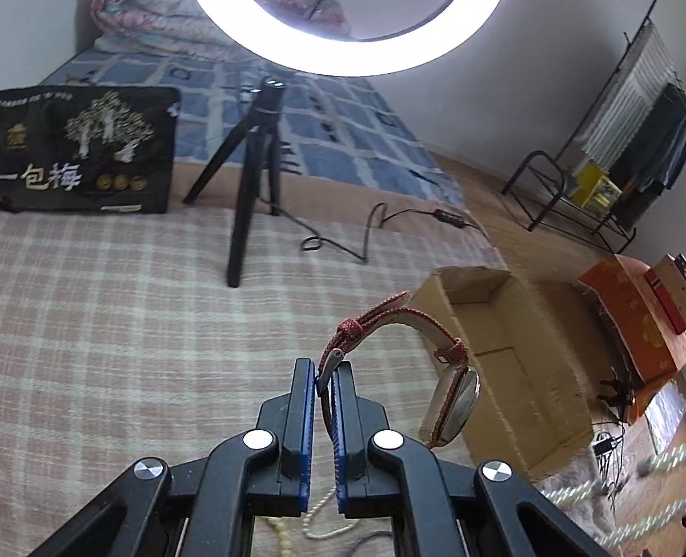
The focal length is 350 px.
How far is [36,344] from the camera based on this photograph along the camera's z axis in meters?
0.210

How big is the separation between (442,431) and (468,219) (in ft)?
2.049

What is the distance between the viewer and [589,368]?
3.739 feet

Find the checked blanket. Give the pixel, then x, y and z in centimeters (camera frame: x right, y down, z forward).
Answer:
(62, 332), at (-24.0, 4.7, 23.0)

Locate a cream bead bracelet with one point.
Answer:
[276, 555]

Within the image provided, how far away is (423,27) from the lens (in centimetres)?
23.2

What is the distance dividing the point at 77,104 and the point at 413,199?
1.769 feet

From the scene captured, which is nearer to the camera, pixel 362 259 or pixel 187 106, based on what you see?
pixel 362 259

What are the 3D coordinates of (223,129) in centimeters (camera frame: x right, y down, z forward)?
(-21.3, -27.0, 57.1)

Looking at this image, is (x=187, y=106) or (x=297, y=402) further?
(x=187, y=106)

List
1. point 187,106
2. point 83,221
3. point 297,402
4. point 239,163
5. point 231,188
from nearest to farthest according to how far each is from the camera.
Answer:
point 297,402 → point 83,221 → point 231,188 → point 239,163 → point 187,106

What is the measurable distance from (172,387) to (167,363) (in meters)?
0.023

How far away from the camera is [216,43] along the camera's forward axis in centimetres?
78.3

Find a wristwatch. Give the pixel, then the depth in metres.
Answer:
(450,401), 0.117 metres

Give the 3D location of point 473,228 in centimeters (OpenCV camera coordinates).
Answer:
(25.6, -9.7, 65.5)

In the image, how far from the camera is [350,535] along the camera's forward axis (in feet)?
0.743

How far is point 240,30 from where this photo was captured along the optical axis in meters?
0.210

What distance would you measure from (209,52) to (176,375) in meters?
0.931

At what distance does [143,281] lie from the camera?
301 mm

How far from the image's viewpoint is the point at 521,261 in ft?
4.713

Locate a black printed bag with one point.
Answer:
[82, 149]
